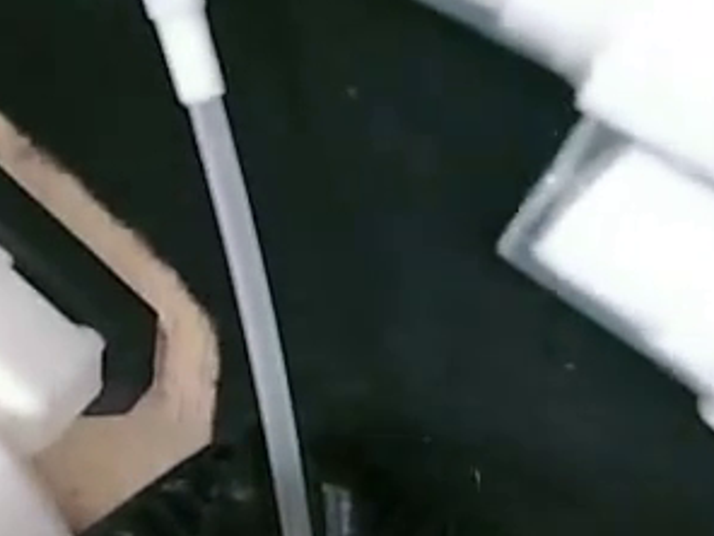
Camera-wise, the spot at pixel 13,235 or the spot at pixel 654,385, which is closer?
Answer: It's the spot at pixel 654,385.
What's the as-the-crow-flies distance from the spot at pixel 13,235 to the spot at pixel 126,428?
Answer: Estimated: 3.7 centimetres.
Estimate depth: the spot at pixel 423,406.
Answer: 15.0 centimetres or so.
